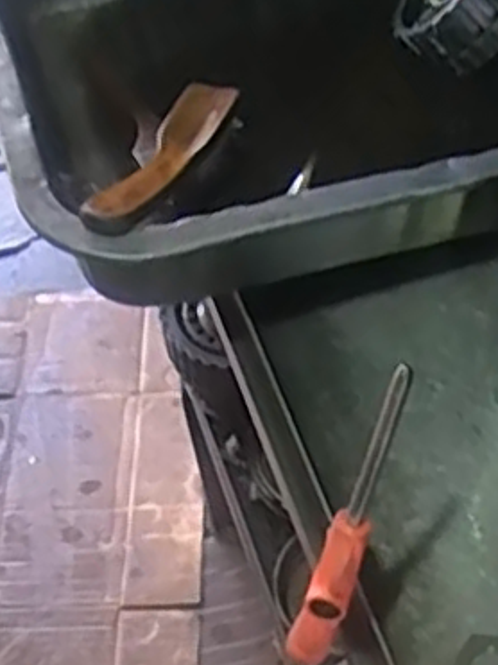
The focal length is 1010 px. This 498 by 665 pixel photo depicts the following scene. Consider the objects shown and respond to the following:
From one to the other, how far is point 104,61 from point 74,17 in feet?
0.14

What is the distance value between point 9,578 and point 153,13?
0.94m

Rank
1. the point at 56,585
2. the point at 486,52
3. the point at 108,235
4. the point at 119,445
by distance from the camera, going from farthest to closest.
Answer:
the point at 119,445, the point at 56,585, the point at 486,52, the point at 108,235

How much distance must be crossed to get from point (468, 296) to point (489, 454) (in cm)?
11.8

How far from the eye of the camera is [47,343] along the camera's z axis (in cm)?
174.6

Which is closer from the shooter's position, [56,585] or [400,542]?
[400,542]

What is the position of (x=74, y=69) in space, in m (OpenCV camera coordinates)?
(-0.140, -0.211, 0.862)

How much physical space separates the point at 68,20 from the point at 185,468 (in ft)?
2.80

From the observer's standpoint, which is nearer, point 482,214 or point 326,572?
point 326,572

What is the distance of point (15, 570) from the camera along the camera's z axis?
151.3cm

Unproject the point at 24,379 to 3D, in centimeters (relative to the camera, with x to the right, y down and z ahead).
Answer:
(-37.3, 8.0, 171.5)

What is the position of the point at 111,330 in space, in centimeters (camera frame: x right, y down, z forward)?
(-23.2, -0.1, 175.4)

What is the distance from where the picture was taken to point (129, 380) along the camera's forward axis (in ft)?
5.56

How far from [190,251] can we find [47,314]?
1.23 metres

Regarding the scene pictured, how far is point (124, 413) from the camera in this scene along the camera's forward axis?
167.0 cm

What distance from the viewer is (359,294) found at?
0.69m

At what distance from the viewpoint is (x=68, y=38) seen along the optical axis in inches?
33.17

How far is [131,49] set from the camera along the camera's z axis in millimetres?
870

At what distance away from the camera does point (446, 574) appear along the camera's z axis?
0.57m

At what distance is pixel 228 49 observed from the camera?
2.954 feet

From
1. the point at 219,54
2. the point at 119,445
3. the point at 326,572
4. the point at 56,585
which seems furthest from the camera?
the point at 119,445

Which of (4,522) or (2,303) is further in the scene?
(2,303)

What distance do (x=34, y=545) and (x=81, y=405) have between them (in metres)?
0.25
